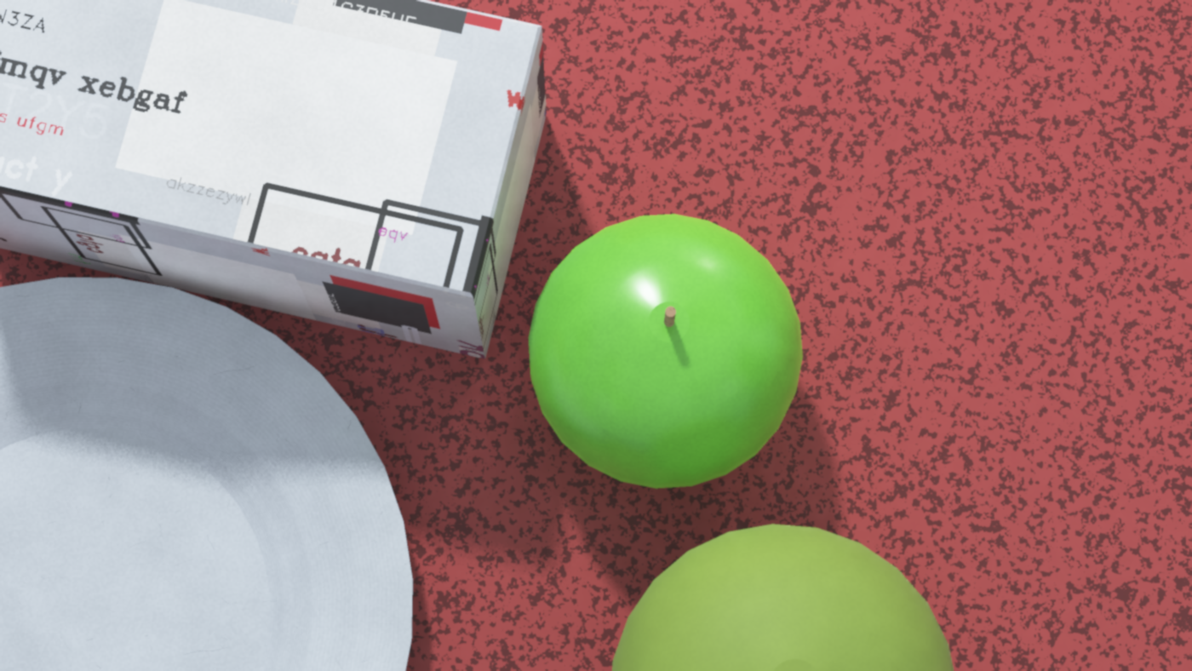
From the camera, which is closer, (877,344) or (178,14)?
(178,14)

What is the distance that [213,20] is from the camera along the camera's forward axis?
0.567 metres

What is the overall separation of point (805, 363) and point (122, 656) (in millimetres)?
188

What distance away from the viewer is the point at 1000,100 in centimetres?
63.4

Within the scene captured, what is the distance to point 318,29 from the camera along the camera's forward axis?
1.858 feet

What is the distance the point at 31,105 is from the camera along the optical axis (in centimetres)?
56.2

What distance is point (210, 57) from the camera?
0.564 meters

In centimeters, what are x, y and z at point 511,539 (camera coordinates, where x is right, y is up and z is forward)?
(-2.2, -5.2, 60.7)

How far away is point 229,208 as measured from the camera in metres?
0.556

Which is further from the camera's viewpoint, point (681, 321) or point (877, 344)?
point (877, 344)

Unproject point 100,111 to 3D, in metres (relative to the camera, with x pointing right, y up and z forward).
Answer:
(-0.116, 0.053, 0.561)

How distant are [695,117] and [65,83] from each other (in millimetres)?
167

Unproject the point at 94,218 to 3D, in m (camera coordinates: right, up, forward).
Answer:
(-0.119, 0.028, 0.564)

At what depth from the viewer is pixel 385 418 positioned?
61.4 cm

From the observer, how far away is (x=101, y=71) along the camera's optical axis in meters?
0.564

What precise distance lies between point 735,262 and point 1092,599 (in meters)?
0.130

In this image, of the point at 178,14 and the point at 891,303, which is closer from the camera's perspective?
the point at 178,14

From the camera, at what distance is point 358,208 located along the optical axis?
556 mm

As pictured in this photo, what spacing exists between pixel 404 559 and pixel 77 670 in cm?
8.7

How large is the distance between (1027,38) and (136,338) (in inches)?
9.73

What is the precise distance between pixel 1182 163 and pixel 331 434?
0.768ft
